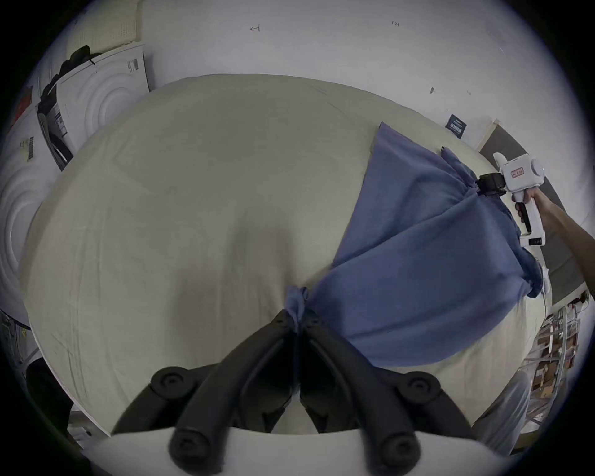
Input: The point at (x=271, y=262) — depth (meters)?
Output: 0.133 meters.
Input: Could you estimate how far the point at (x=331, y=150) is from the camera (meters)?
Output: 0.211 meters.
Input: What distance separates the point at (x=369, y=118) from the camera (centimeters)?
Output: 32.4 centimeters.
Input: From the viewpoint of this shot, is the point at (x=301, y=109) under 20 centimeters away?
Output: No.
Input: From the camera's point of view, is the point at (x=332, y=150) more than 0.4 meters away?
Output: No.
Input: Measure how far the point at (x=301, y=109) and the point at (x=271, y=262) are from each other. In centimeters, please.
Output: 31.0 centimeters.
